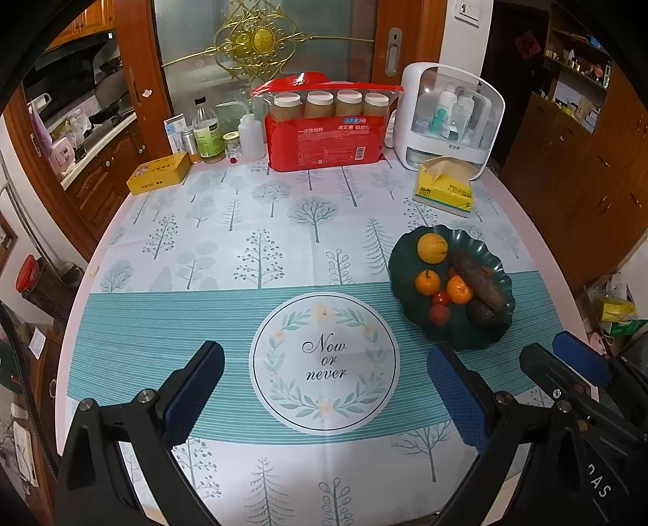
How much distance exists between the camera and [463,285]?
32.4 centimetres

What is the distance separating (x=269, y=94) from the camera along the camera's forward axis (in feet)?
1.263

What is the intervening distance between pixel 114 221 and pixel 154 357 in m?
0.427

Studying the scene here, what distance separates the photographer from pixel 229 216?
1.517 feet

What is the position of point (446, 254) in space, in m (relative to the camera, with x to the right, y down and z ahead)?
(0.221, -0.035, 0.404)

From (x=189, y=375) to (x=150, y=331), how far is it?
33.1 centimetres

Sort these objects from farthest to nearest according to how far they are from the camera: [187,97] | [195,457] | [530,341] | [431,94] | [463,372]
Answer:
[187,97], [431,94], [530,341], [195,457], [463,372]

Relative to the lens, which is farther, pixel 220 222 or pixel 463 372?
pixel 220 222

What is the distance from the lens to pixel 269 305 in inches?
14.00

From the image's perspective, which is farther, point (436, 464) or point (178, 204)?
point (178, 204)

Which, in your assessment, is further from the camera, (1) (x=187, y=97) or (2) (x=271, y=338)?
(1) (x=187, y=97)

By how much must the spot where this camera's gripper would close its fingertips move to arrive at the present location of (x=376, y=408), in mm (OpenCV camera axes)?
(67, 133, 143)

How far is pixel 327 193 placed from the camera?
50.2cm

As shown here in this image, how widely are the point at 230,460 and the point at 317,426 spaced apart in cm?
12.1

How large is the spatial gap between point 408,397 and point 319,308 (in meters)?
0.177

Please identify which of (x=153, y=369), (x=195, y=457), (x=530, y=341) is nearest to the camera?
(x=195, y=457)

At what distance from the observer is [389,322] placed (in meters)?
0.342

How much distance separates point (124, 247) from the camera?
16.51 inches

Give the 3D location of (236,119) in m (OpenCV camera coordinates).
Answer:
(-0.225, -0.408, 0.535)

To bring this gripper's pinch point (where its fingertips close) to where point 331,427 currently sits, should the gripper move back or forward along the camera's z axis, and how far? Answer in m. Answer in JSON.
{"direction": "forward", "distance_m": 0.130}

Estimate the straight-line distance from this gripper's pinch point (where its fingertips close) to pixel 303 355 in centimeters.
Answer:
19.9

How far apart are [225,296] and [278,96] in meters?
0.389

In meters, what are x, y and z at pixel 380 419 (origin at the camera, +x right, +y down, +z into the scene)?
(0.071, 0.180, 0.265)

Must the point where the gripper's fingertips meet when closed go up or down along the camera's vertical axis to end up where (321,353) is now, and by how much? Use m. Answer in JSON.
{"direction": "down", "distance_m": 0.070}

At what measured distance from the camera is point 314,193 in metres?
0.503

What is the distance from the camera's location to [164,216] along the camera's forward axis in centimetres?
47.0

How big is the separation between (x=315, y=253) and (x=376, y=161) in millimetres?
338
